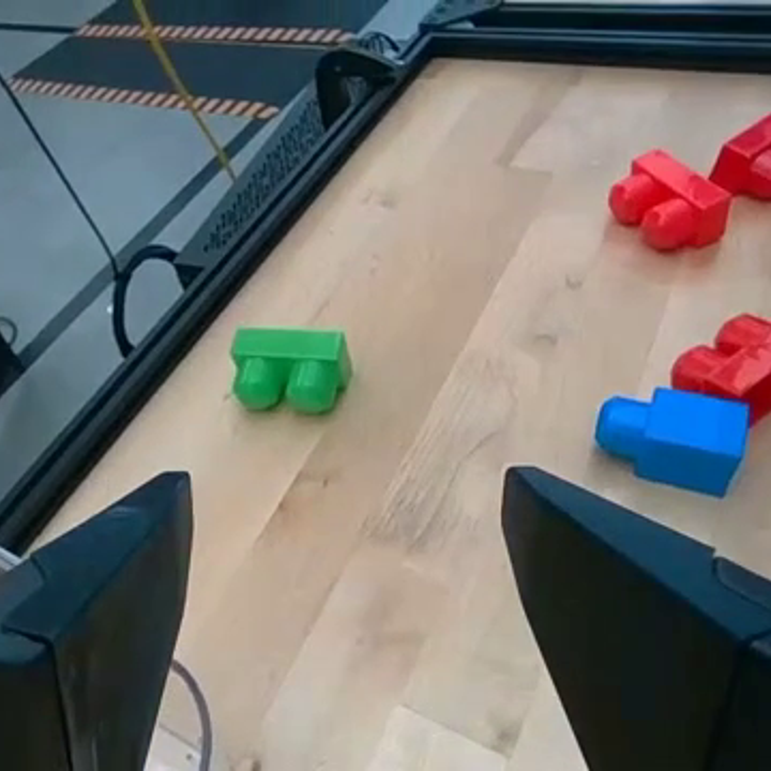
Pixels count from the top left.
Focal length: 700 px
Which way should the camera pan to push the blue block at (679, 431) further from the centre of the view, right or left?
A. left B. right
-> A
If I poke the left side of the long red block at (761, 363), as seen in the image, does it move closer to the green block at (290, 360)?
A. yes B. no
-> B
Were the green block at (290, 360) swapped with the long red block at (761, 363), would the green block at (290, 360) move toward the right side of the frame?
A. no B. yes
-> B
